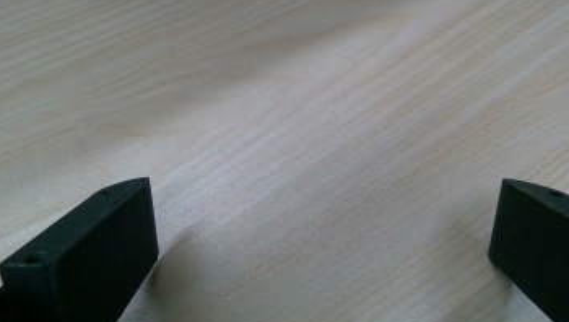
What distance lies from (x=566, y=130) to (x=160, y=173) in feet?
0.54

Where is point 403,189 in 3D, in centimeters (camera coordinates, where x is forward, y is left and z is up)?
(13.3, -4.5, -1.1)

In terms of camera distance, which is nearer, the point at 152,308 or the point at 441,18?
the point at 152,308

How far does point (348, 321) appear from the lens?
0.11 metres

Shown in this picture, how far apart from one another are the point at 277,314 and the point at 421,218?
6.1 centimetres

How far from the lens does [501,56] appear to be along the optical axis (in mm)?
162

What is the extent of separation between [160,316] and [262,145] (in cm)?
7.2

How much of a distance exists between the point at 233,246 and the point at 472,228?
8.5cm

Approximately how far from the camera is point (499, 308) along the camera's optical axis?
11.1 cm

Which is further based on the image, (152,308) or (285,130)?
(285,130)

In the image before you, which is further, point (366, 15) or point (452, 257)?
point (366, 15)

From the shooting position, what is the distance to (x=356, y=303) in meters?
0.12

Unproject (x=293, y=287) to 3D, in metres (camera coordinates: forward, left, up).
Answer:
(0.118, -0.003, -0.042)

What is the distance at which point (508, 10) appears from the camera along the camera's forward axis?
17.6 centimetres

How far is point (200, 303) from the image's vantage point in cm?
11.7

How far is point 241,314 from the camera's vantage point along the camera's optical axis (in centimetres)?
11.5

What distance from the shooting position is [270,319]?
0.373ft

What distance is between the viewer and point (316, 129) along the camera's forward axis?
14.8cm

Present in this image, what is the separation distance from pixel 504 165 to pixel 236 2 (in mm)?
151

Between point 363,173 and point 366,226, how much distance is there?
0.02 metres

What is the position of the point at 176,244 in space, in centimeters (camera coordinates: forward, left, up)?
(12.7, 3.9, -3.0)
